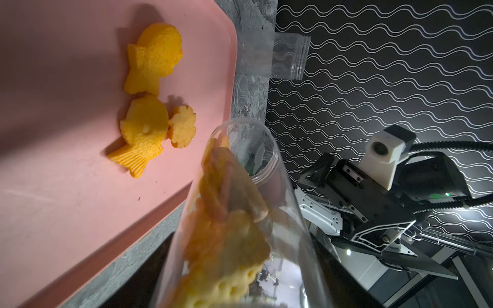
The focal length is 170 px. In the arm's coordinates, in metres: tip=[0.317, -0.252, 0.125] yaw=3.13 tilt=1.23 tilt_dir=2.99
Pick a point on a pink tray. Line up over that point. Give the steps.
Pink tray: at (77, 211)
Going straight down, the gripper lands at: (103, 190)
Error right in the image ≈ -0.017 m
Error up in the image ≈ -0.001 m
Image right, in the arm's axes = (cos(yaw), sin(yaw)) = (cos(3.13), sin(3.13)) = (-1.000, 0.012)
Image up, in the arm's axes = (-sin(yaw), cos(yaw)) = (-0.012, -1.000)
Move = error right × image right + error up × image up = -0.017 × (-1.000, 0.012) + (-0.001) × (-0.012, -1.000) = (0.017, 0.001) m
Goal = tip + move = (0.317, -0.252) + (0.017, 0.001) = (0.334, -0.251) m
Distance to move = √(0.017² + 0.001²) = 0.017 m
Lined up to begin with (within 0.02 m)? 0.017 < 0.02, so yes
